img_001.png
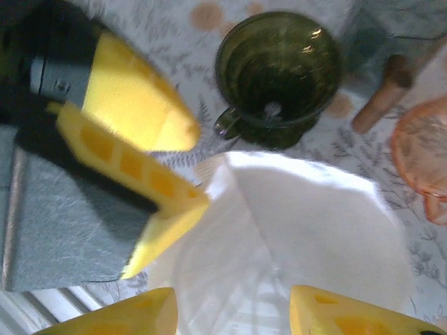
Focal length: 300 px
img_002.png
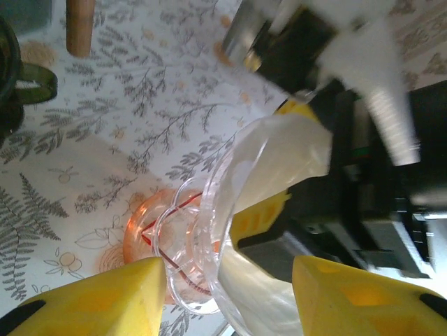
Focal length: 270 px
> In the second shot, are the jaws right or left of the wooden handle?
right
